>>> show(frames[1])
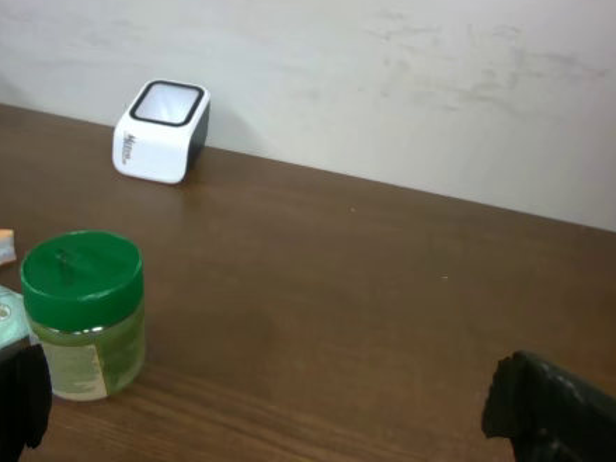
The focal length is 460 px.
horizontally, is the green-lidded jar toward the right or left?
Left
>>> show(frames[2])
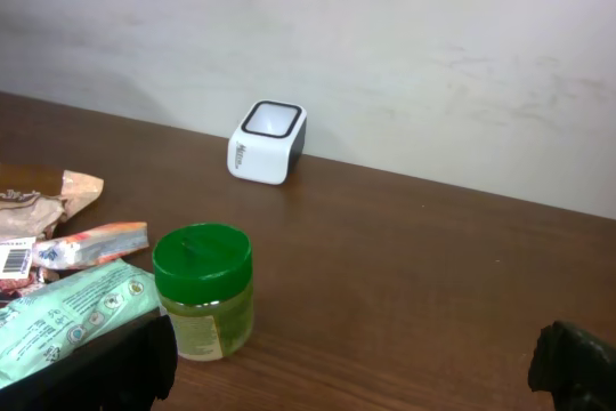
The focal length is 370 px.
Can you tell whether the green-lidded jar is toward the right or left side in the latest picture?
Left
